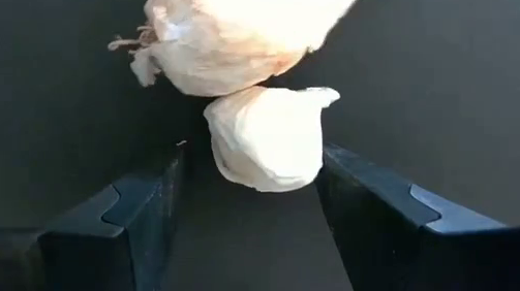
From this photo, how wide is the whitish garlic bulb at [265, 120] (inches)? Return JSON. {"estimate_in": 1}
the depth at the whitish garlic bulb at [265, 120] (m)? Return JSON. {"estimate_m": 0.08}
